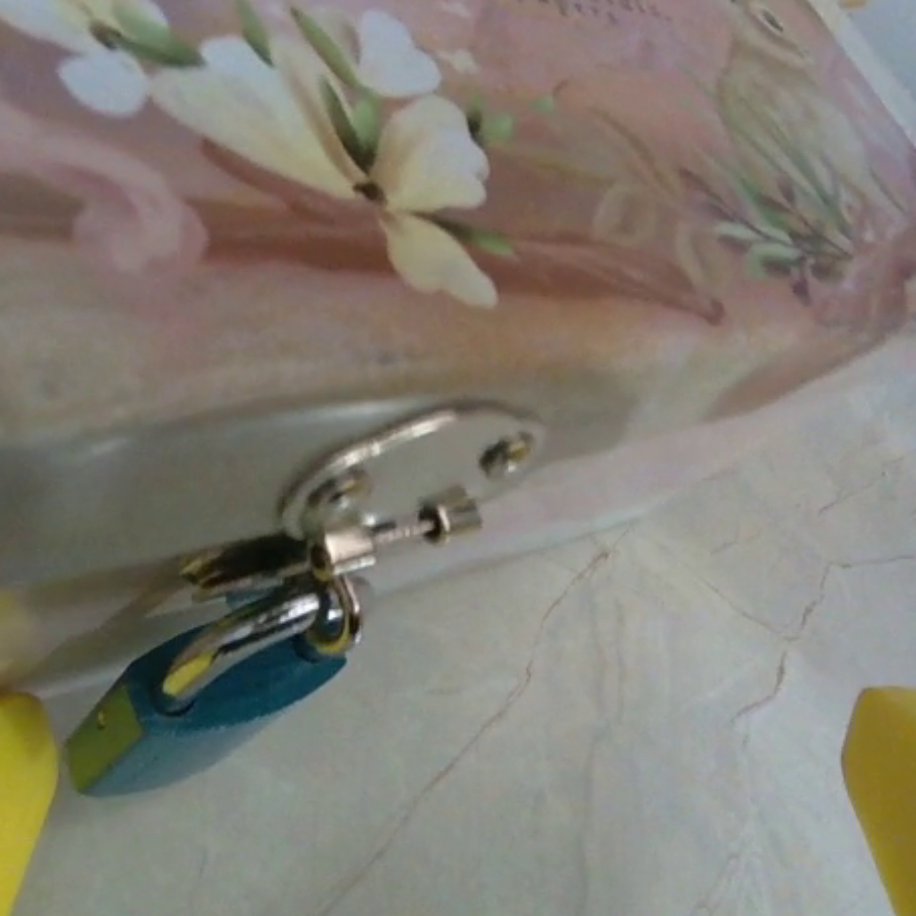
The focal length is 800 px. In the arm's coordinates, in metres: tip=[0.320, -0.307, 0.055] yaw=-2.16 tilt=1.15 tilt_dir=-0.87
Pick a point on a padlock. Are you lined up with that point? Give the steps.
Padlock: at (200, 691)
Going straight down, the gripper lands at: (319, 790)
Offset right in the image ≈ -0.029 m
Offset up in the image ≈ 0.001 m
Image right, in the arm's axes = (cos(yaw), sin(yaw)) = (cos(-2.16), sin(-2.16)) = (-0.556, -0.831)
Image up, in the arm's axes = (-sin(yaw), cos(yaw)) = (0.831, -0.556)
Move = offset right × image right + offset up × image up = -0.029 × (-0.556, -0.831) + 0.001 × (0.831, -0.556) = (0.017, 0.024) m
Goal = tip + move = (0.320, -0.307) + (0.017, 0.024) = (0.337, -0.283) m
Length of the move = √(0.017² + 0.024²) = 0.029 m
Lined up (within 0.02 m)? 0.029 ≥ 0.02, so no
